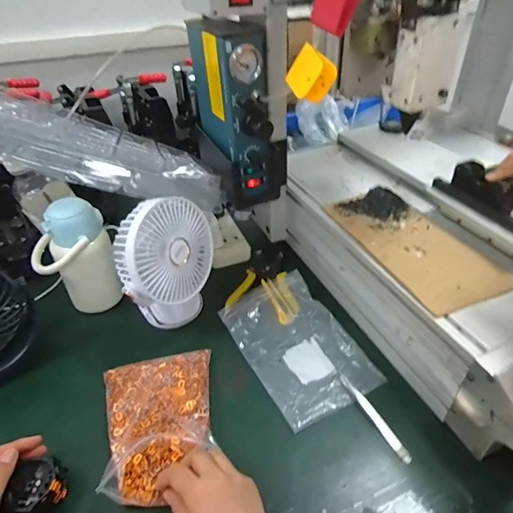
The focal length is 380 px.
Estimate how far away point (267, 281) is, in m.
0.646
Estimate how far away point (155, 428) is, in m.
0.441
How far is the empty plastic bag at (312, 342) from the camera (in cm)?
55.2
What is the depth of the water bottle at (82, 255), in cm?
58.3
